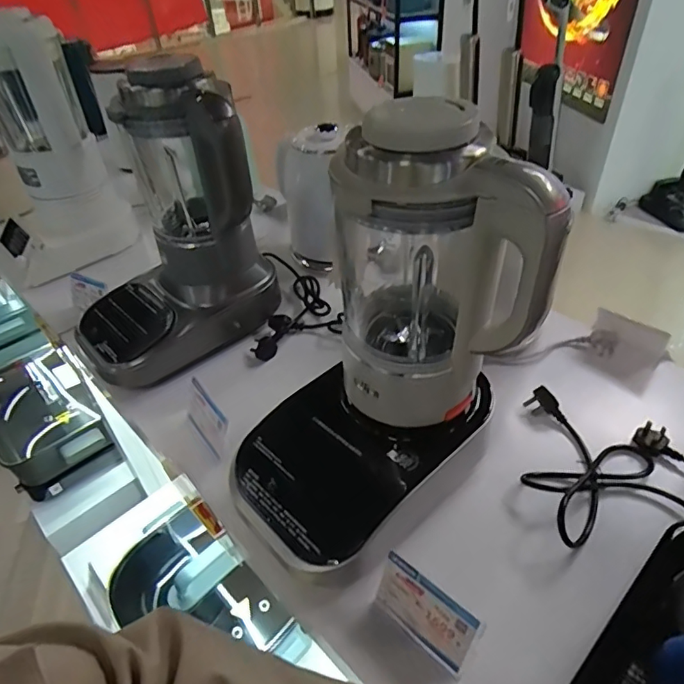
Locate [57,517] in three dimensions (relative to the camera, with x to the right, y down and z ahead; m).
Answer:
(-0.598, 0.368, 1.062)

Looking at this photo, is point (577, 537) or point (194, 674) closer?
point (194, 674)

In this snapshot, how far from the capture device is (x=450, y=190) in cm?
36.4

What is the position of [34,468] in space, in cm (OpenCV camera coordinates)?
(-61.8, 25.6, 101.8)

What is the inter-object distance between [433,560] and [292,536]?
0.469ft

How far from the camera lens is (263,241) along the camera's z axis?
1.03 m

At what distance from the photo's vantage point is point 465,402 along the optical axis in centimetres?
53.3

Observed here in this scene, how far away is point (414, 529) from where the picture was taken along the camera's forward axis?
52.1cm

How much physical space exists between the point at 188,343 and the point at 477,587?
48.1 centimetres

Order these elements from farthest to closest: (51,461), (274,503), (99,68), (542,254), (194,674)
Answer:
(99,68)
(51,461)
(274,503)
(542,254)
(194,674)

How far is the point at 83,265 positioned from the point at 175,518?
524 mm

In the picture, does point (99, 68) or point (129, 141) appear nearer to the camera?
point (129, 141)

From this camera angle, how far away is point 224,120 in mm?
582

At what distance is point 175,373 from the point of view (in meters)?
0.74

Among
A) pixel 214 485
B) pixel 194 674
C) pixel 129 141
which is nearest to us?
pixel 194 674

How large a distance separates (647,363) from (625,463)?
17.9 centimetres

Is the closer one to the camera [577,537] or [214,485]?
[577,537]

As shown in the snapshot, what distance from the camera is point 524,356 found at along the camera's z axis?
28.80 inches

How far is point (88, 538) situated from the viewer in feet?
3.36

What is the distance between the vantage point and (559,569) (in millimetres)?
509

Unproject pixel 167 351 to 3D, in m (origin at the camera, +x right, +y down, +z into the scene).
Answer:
(-0.244, 0.013, 0.708)

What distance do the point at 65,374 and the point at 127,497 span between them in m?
0.32

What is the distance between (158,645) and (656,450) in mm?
564
